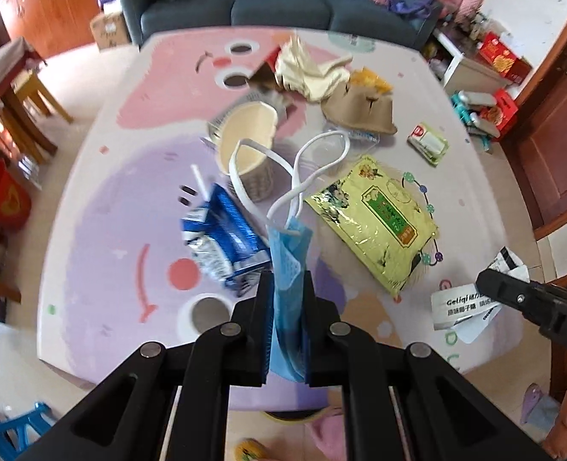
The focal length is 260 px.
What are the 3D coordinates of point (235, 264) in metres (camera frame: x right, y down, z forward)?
(-0.043, 0.031, 0.235)

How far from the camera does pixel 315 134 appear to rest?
1.103 feet

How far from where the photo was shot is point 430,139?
337 millimetres

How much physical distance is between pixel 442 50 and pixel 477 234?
6.393ft

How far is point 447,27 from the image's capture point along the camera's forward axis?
126.8 centimetres

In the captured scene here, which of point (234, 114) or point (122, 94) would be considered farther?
point (122, 94)

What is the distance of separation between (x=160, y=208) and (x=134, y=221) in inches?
1.42

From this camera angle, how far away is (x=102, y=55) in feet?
4.643

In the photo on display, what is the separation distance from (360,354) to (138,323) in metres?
0.244

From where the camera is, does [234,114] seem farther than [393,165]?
No

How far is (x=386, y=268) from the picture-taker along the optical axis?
25.6 centimetres

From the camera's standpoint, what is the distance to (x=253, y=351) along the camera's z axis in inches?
2.81

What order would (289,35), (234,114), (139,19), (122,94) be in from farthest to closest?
(139,19), (289,35), (122,94), (234,114)

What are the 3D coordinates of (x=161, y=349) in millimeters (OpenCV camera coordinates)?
(-35, 35, 65)

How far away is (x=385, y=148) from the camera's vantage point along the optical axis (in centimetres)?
33.9

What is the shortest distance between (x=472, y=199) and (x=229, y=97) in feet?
1.324

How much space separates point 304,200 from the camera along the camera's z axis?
28.5 cm

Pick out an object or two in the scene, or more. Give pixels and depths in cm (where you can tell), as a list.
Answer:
- blue face mask [290, 264]
- paper cup [247, 144]
- counter [123, 204]: 27.6 cm
- big yellow foil bag [375, 217]: 26.7 cm
